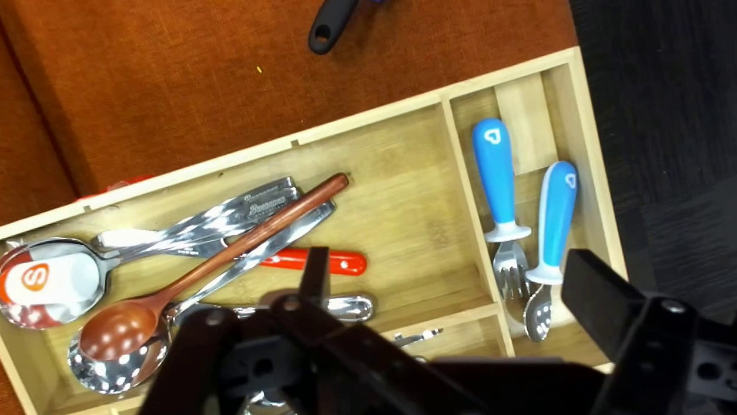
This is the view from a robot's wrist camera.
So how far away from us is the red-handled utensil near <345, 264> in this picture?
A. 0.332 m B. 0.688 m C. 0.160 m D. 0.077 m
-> A
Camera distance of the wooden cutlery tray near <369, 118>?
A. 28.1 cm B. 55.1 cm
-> A
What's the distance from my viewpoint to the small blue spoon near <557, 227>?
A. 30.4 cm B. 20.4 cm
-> A
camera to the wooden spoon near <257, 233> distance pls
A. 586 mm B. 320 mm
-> B
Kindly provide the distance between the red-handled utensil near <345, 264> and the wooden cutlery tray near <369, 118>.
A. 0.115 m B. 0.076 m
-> A
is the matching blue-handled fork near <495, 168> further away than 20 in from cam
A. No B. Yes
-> A
